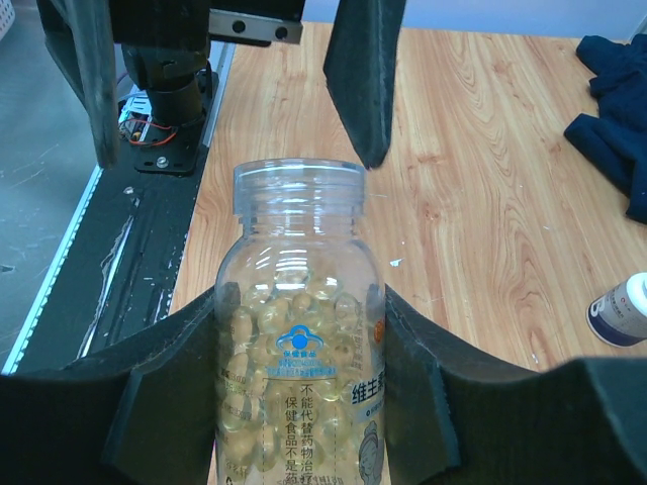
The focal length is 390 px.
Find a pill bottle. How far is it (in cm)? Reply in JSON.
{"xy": [299, 287], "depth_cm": 9.6}
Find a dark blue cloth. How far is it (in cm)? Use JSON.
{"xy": [612, 140], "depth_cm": 49.3}
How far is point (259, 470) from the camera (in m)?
0.096
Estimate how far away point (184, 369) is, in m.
0.091
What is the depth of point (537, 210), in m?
0.472
